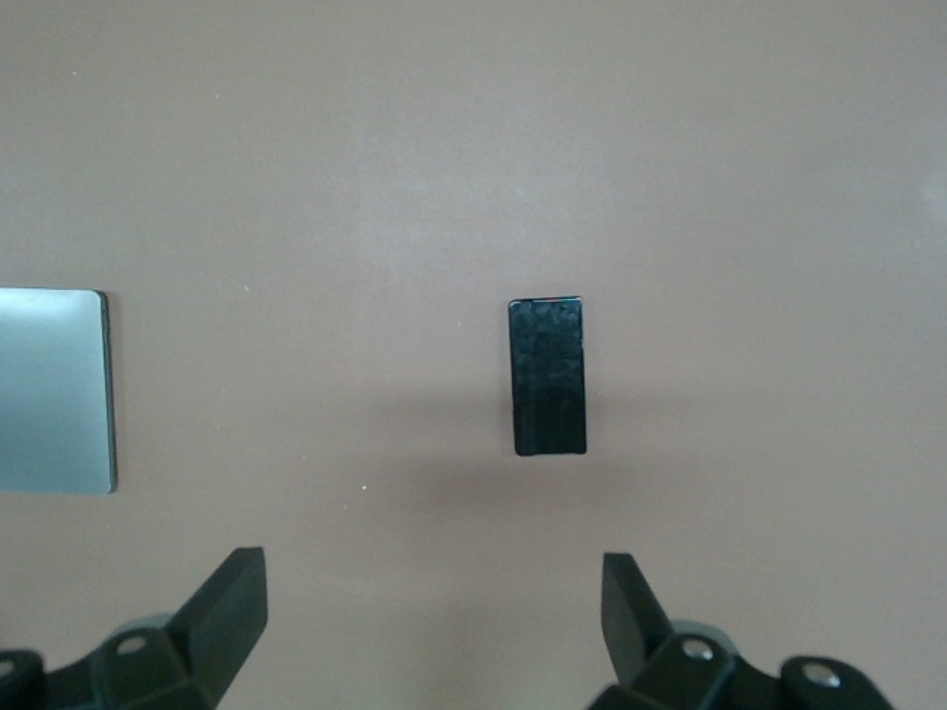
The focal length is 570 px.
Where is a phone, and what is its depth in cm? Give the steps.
Location: (548, 361)
Edge pixels: (544, 299), (550, 452)
Size in pixels = √((550 - 544)² + (452 - 299)²) = 153 px
True size ≈ 15.3 cm
Distance = focal length × true size / size in pixels = 570 × 15.3 / 153 = 57.0 cm
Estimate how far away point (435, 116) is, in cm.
54.5
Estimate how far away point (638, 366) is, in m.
0.569
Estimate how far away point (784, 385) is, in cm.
56.7
